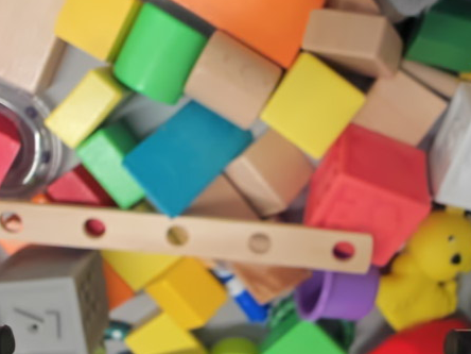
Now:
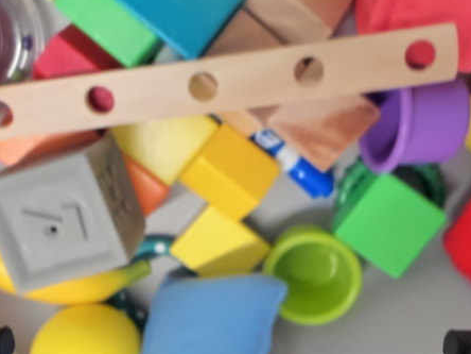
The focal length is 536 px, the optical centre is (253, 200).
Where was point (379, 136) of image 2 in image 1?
[308, 288]
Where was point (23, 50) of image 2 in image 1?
[41, 163]
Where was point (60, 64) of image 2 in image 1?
[69, 192]
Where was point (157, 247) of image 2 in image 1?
[115, 333]
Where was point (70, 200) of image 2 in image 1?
[53, 308]
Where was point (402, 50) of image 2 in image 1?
[331, 245]
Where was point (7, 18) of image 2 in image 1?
[33, 137]
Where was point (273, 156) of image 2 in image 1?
[223, 285]
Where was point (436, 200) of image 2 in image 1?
[345, 343]
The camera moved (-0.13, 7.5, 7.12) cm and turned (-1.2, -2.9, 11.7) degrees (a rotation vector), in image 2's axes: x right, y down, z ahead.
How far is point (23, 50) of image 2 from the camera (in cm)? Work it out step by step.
In image 1: (41, 163)
Lens distortion: small
Without the rotation = (41, 163) rotated by (1.2, 2.9, -11.7) degrees = (67, 193)
Parallax in y = 193 − 50 = 143 px
Pixels from centre = 193 − 200 = -7 px
Depth = (focal length × move down − pixels from centre × move ahead) ÷ parallax = (536 × 7.5 − (-7) × 7.12) ÷ 143 = (4020 − (-49.84)) ÷ 143 = 4069.84 ÷ 143 = 28.5 cm
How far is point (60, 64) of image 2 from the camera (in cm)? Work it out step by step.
In image 1: (69, 192)
Lens distortion: small
Without the rotation = (69, 192) rotated by (1.2, 2.9, -11.7) degrees = (100, 215)
Parallax in y = 215 − 64 = 151 px
Pixels from centre = 215 − 200 = 15 px
Depth = (focal length × move down − pixels from centre × move ahead) ÷ parallax = (536 × 7.5 − 15 × 7.12) ÷ 151 = (4020 − 106.8) ÷ 151 = 3913.2 ÷ 151 = 25.9 cm
